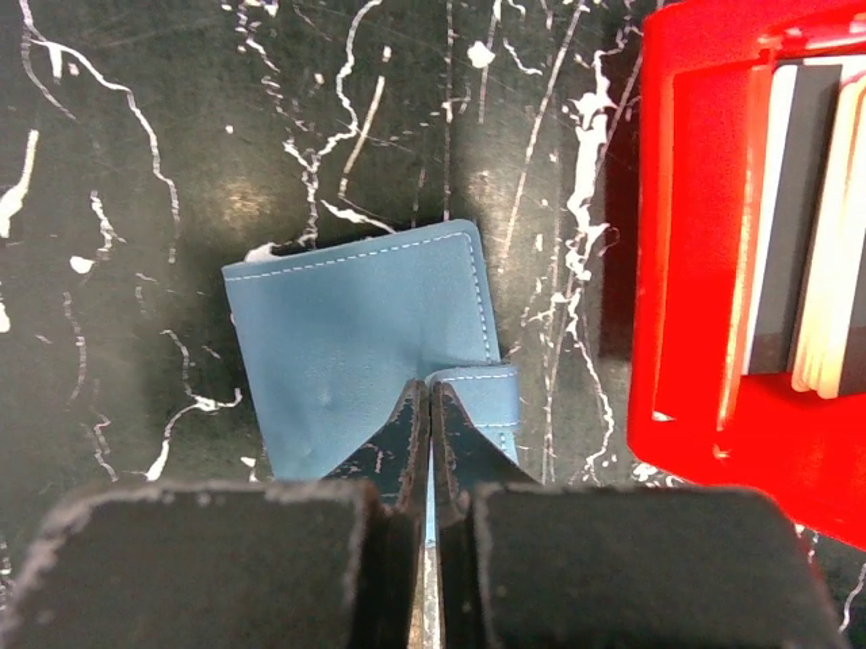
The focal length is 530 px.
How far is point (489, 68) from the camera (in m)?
0.150
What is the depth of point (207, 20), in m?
0.144
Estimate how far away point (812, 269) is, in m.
0.146
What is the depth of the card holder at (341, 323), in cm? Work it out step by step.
Physical size ≈ 7.7 cm
Edge pixels: (251, 386), (495, 337)
Size in pixels = √((495 − 251)² + (386 − 337)²) = 249 px
Distance = focal length × physical size / size in pixels = 530 × 7.7 / 249 = 16.4 cm
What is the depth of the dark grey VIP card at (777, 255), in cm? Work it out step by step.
Physical size ≈ 8.4 cm
Edge pixels: (758, 372), (810, 65)
Size in pixels = √((810 − 758)² + (372 − 65)²) = 311 px
Distance = focal length × physical size / size in pixels = 530 × 8.4 / 311 = 14.3 cm
